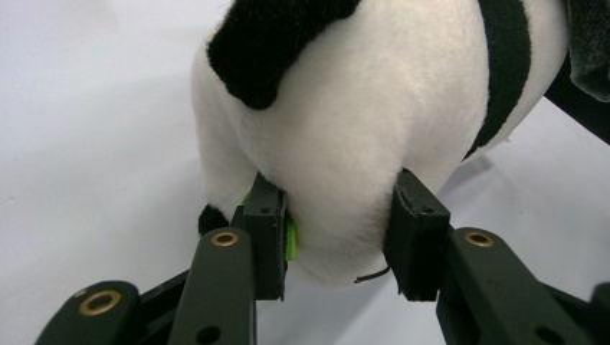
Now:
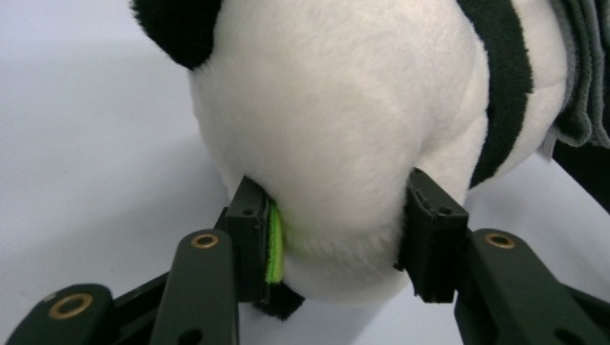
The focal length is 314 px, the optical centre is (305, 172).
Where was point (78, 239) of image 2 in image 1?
[137, 242]
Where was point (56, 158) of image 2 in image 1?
[115, 179]
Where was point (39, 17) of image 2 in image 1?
[91, 66]
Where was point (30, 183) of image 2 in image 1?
[98, 200]
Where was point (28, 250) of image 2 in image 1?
[102, 253]
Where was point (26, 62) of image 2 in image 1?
[85, 104]
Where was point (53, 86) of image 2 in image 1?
[107, 121]
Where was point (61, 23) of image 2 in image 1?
[107, 68]
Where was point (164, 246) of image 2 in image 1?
hidden
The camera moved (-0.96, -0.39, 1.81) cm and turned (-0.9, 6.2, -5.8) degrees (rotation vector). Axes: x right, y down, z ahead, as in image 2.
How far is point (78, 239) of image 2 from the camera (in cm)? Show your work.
In image 1: (137, 242)
Lens distortion: small
Corrected for the turn = (137, 242) rotated by (0.9, -6.2, 5.8) degrees = (84, 221)
Shift in y = 221 - 239 = -18 px
Pixels from centre = 221 - 172 = 49 px
Depth = (focal length × move down - pixels from centre × move ahead) / shift = (314 × (-0.39) - 49 × 1.81) / (-18) = (-122.46 - 88.69) / (-18) = -211.15 / (-18) = 11.7 cm
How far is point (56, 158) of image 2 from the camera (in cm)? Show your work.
In image 1: (115, 179)
Lens distortion: small
Corrected for the turn = (115, 179) rotated by (0.9, -6.2, 5.8) degrees = (66, 152)
Shift in x = 66 - 56 = 10 px
Pixels from centre = 66 - 305 = -239 px
Depth = (focal length × move right - pixels from centre × move ahead) / shift = (314 × (-0.96) - (-239) × 1.81) / 10 = (-301.44 - (-432.59)) / 10 = 131.15 / 10 = 13.1 cm
